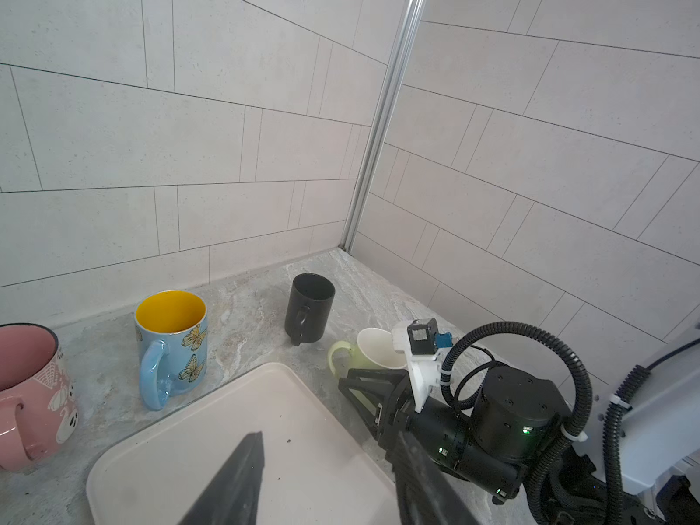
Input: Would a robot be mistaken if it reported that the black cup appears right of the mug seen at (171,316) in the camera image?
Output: no
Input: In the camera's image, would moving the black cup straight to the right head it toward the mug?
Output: no
